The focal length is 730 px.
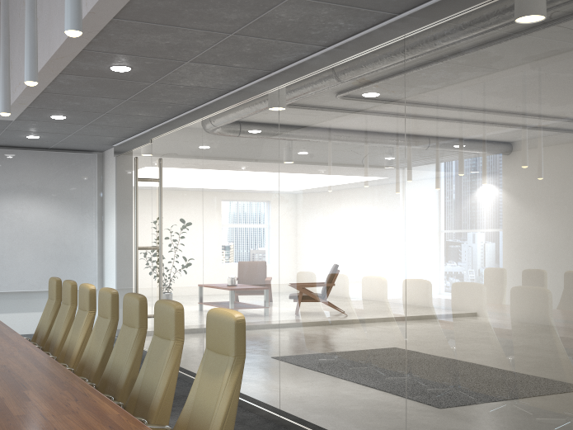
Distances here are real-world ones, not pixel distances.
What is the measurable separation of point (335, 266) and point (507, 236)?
200 cm

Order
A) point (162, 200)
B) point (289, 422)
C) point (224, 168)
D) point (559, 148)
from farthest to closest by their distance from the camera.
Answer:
1. point (162, 200)
2. point (224, 168)
3. point (289, 422)
4. point (559, 148)

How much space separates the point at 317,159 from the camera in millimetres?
6656

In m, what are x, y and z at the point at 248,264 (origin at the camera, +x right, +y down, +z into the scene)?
(-0.41, 0.54, 7.88)

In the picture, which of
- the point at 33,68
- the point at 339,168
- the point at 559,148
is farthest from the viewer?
the point at 339,168

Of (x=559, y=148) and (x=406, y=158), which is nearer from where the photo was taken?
(x=559, y=148)

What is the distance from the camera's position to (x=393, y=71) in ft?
18.7

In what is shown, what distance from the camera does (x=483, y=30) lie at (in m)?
4.87

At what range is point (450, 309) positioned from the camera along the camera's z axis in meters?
5.08

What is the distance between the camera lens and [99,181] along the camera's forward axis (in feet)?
44.1

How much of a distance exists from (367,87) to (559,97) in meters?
1.94

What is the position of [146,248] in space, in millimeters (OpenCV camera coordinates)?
(-2118, 510, 10941)

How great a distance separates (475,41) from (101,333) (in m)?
3.84

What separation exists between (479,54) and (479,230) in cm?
115

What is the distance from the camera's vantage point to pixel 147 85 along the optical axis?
7864mm

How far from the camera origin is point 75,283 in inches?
302

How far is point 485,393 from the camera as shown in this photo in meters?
4.77

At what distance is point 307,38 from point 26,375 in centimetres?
346

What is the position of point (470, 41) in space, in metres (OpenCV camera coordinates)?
(1.22, -1.15, 4.97)

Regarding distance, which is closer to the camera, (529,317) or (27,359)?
(529,317)

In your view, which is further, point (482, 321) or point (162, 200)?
point (162, 200)

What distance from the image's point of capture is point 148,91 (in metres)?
8.16

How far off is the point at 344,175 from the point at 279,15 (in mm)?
1477
